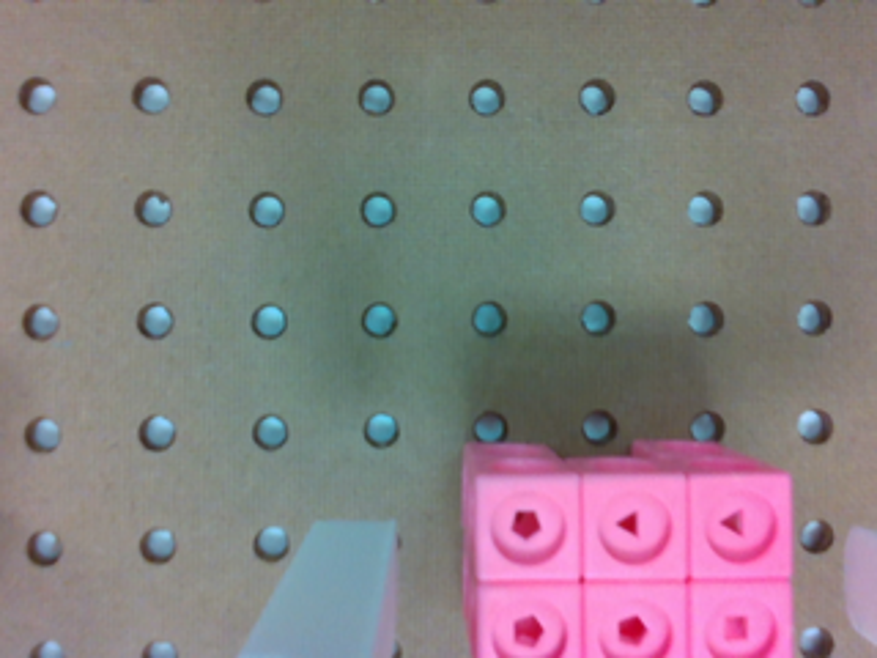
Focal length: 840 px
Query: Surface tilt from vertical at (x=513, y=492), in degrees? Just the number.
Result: 88
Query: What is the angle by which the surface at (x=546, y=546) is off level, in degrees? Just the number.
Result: 23
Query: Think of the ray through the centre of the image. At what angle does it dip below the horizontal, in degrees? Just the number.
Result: 88
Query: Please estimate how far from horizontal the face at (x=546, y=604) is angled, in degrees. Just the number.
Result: 5
